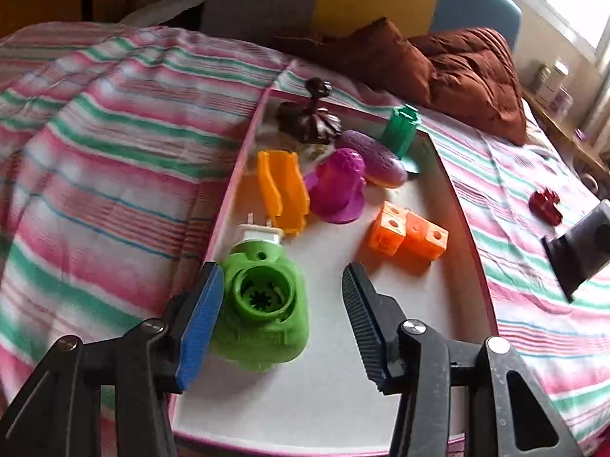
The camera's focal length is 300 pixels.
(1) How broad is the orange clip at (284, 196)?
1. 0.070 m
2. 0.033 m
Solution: 2
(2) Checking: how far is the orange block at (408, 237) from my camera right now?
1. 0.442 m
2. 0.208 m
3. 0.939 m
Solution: 2
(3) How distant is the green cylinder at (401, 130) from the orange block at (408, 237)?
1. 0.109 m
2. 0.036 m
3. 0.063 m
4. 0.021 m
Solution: 1
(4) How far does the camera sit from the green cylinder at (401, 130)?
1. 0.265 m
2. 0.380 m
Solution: 1
